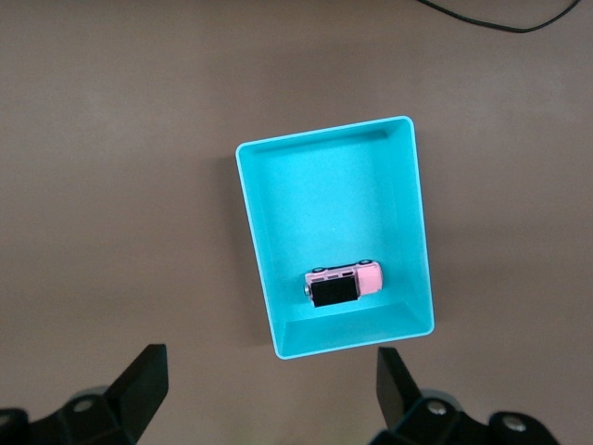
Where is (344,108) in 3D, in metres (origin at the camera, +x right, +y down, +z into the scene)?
(0.071, -0.182, 0.563)

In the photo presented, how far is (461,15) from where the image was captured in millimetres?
542

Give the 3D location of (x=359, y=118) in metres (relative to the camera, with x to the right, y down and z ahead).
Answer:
(0.095, -0.167, 0.566)

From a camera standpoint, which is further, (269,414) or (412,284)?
(269,414)

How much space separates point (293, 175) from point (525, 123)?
1.265 feet

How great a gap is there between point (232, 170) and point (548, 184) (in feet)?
1.720

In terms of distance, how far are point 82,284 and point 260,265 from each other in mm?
336

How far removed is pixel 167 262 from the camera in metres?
0.601

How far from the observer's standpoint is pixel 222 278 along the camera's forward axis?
60.9cm

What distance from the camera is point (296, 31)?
0.541m

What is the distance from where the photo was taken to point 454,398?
2.162 ft

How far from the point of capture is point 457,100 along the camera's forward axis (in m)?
0.565

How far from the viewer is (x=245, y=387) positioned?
64.7cm

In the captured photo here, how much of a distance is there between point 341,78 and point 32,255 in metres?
0.583

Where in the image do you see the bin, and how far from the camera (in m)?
[255, 222], 0.506 m

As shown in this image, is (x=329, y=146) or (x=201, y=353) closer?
(x=329, y=146)

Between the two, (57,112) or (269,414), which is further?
(269,414)

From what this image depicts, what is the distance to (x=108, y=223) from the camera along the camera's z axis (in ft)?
1.925
